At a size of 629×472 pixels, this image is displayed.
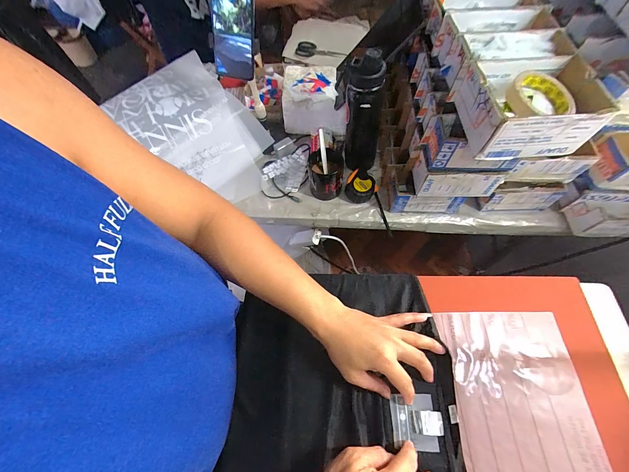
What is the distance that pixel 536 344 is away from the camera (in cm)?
39.8

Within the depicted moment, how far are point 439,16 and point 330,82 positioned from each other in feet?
0.915

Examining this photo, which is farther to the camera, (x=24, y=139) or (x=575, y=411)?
(x=575, y=411)

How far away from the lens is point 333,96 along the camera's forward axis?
710 millimetres

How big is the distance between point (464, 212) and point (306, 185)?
0.391 metres

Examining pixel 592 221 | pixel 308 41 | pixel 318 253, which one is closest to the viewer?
pixel 592 221

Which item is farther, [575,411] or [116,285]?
[575,411]

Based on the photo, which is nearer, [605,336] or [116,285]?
[116,285]

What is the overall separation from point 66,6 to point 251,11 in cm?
160.1

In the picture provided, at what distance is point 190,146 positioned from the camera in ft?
2.197

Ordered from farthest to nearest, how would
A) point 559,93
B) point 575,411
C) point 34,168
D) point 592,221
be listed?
1. point 592,221
2. point 559,93
3. point 575,411
4. point 34,168

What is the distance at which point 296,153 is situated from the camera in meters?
0.763

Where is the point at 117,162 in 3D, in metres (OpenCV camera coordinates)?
(-0.165, -0.062, 0.232)

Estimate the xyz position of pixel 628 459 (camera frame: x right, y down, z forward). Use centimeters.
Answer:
(39.5, 28.2, 34.8)

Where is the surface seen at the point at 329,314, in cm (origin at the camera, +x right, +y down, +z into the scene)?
(1.9, 10.1, 35.4)

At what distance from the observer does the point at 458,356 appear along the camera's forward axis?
0.398 metres

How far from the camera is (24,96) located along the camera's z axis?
171 mm

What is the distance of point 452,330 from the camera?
0.414 meters

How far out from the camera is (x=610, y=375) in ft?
1.282

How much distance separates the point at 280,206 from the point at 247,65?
0.303 meters

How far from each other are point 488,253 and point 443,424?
1044mm

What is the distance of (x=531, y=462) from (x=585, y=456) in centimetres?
6.6

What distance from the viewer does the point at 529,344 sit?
39.9cm
